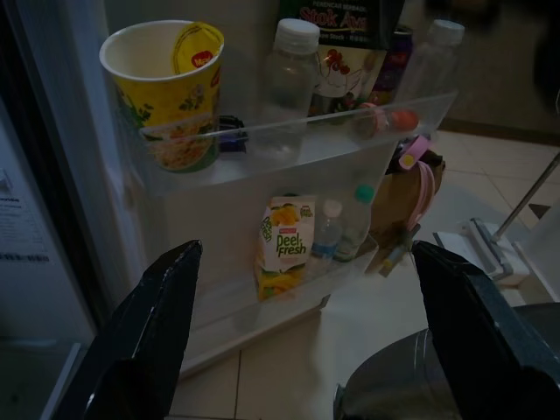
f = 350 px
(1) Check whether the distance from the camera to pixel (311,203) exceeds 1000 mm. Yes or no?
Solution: No
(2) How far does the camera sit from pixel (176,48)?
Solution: 29.2 cm
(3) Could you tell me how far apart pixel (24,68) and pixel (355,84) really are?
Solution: 32.8 cm
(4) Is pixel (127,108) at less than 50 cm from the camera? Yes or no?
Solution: Yes
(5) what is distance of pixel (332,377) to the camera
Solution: 87.3 cm
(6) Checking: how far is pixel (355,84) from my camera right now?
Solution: 41.3 cm
